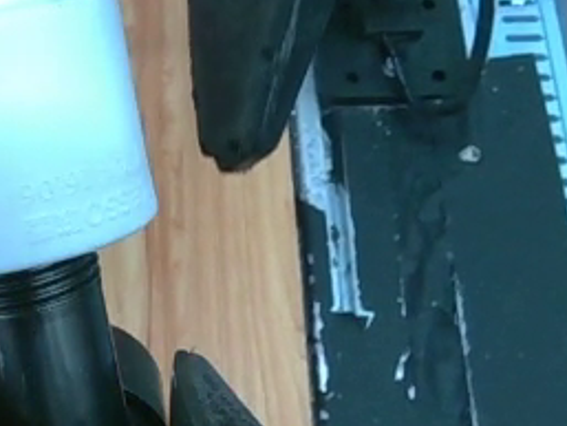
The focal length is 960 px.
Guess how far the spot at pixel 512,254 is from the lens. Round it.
44 cm.
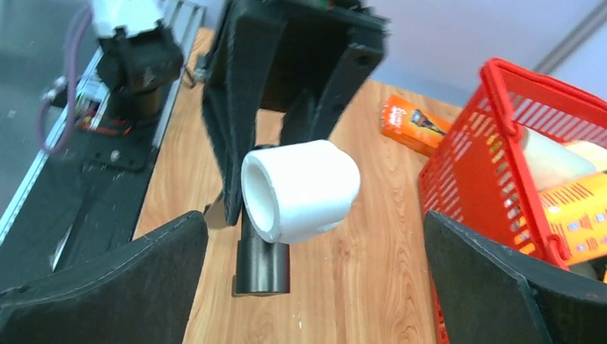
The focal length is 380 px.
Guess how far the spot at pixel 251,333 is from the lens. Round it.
43 cm.
